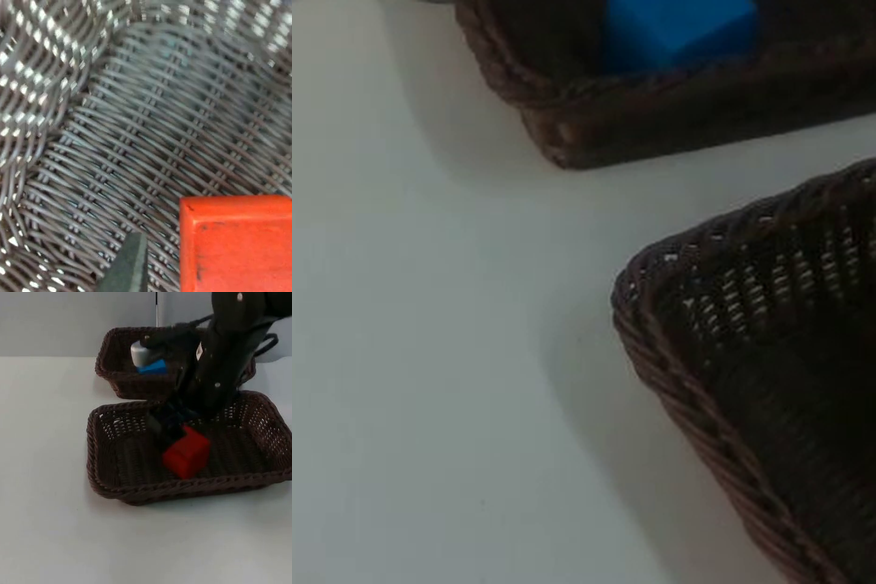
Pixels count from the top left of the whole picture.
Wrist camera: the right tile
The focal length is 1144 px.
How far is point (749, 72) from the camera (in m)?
0.504
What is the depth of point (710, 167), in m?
0.566
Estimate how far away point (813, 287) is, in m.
0.493
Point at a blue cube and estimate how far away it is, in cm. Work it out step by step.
Position in the image: (680, 15)
Edges: (603, 25), (757, 25)
Apparent size = 757 - 603 = 154 px
Physical size ~ 7.0 cm
Depth = focal length * physical size / apparent size = 1144 * 7.0 / 154 = 52.0 cm
